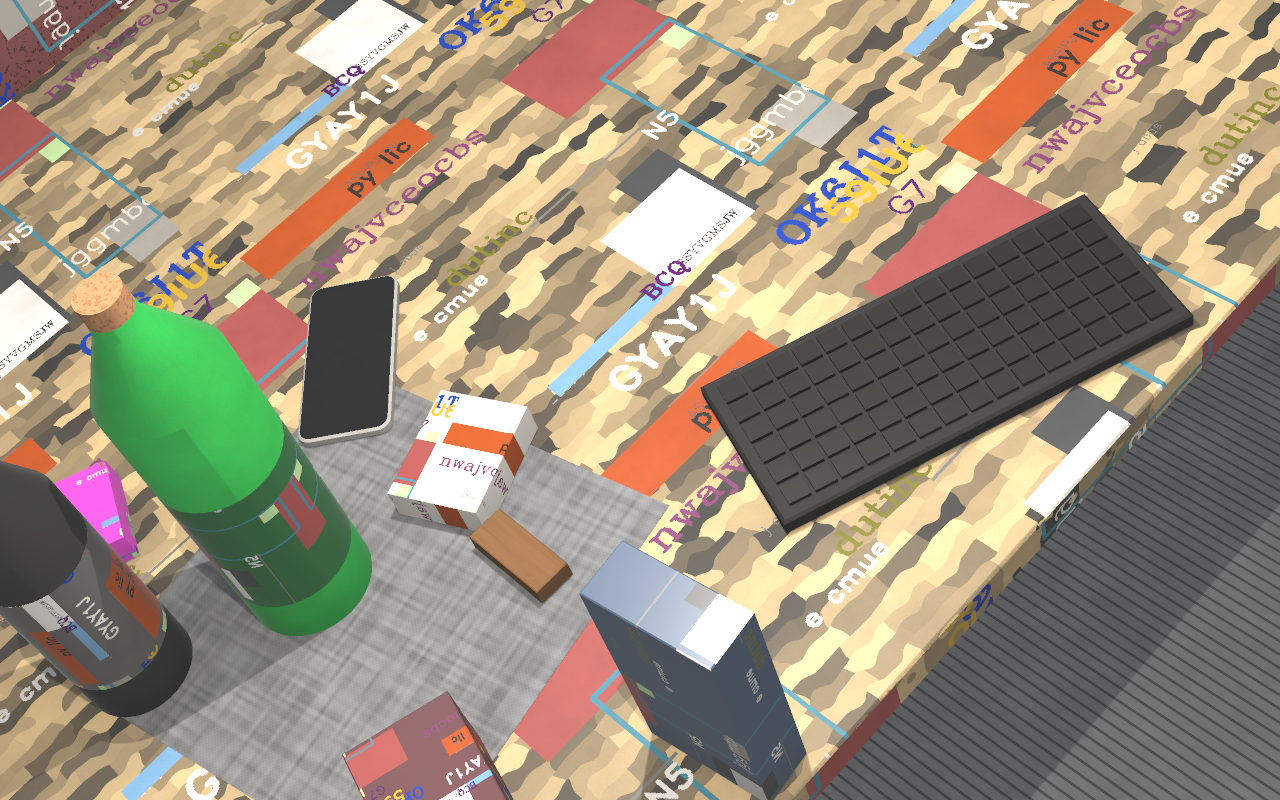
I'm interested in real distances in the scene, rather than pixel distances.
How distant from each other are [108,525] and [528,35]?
541mm

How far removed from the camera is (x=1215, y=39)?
1308 millimetres

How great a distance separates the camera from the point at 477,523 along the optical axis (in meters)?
1.191

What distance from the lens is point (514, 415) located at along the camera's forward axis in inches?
47.98

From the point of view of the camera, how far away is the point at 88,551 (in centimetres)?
108.1

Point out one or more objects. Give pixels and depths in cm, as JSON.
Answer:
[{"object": "phone", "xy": [350, 361], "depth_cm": 131.0}, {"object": "box", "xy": [696, 669], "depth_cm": 91.9}]

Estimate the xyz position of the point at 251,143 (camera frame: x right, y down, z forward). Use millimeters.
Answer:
(-327, -216, 1494)

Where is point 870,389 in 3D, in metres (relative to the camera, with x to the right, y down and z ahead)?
(0.152, -0.007, 1.175)

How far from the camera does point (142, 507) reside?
128.6 centimetres

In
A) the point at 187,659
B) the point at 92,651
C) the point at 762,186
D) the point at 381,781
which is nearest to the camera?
the point at 381,781

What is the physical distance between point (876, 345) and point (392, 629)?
0.374 meters

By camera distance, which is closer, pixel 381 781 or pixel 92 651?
pixel 381 781

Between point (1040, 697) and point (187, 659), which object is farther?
point (1040, 697)

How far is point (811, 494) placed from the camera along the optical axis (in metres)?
1.141

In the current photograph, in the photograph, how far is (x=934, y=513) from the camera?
3.701 ft

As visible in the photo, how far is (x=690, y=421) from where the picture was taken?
121.6cm

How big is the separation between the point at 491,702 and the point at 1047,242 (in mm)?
487

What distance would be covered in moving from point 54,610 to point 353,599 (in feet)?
0.647
